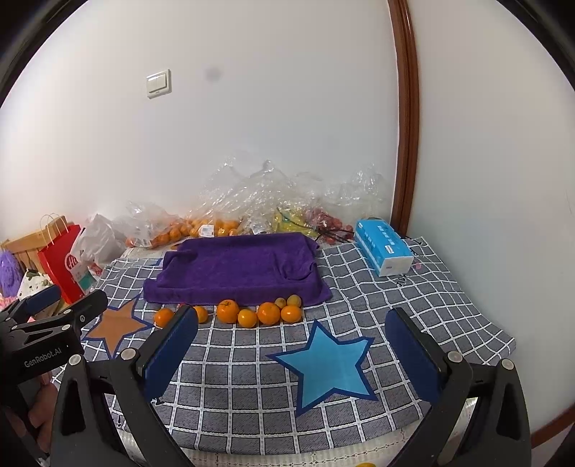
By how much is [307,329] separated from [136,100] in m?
0.83

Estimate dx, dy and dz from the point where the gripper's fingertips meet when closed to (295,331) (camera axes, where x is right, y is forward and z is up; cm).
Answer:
(0.5, 22.8, -11.1)

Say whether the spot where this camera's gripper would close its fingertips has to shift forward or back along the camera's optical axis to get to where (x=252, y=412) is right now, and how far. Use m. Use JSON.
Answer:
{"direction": "forward", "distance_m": 0.105}

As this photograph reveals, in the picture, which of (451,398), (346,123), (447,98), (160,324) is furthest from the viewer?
(346,123)

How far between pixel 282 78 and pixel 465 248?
69.0cm

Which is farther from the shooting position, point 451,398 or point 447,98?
point 447,98

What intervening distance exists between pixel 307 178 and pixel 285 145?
12.6cm

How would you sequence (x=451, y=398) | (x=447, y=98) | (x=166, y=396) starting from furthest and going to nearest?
(x=447, y=98)
(x=166, y=396)
(x=451, y=398)

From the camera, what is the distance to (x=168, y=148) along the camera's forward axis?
1.903 feet

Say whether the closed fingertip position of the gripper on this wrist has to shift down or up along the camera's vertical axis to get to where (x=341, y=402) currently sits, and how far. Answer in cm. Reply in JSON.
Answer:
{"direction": "down", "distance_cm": 18.1}

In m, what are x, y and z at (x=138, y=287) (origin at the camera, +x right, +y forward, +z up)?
(-0.377, 0.445, -0.106)

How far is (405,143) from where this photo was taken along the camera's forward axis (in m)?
0.60

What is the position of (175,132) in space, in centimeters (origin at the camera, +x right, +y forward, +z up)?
(-36.1, 55.8, 35.1)

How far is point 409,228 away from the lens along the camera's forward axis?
722mm

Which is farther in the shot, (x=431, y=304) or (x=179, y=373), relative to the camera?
(x=431, y=304)

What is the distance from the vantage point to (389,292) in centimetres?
40.8

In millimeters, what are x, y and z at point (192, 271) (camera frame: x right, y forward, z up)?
(-240, 498, -66)

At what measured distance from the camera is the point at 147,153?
573mm

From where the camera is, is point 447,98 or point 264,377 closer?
point 264,377

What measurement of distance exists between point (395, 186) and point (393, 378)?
64.9 centimetres

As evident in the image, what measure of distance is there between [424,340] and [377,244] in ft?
1.38

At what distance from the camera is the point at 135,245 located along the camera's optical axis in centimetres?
57.6

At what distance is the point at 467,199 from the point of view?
41.7 centimetres

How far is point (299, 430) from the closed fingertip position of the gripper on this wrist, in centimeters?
22.0

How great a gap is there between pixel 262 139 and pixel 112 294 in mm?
603

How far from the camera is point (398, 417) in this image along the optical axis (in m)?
0.21

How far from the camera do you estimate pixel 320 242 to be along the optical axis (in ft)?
1.96
